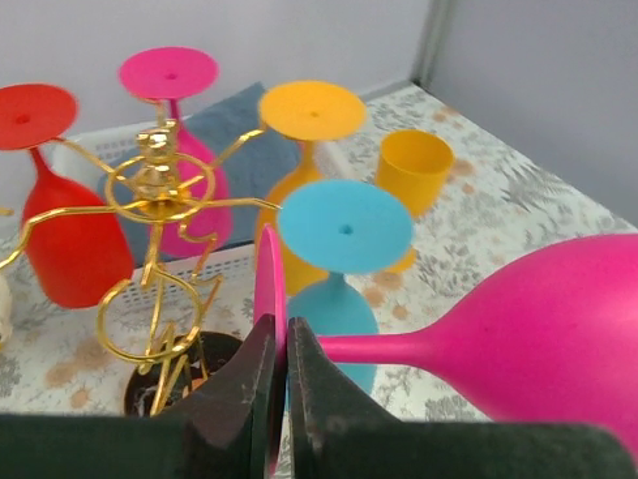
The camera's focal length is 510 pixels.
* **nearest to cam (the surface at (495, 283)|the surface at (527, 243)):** surface at (495, 283)
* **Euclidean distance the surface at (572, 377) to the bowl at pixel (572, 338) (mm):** 11
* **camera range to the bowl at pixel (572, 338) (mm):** 142
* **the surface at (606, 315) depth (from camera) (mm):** 141
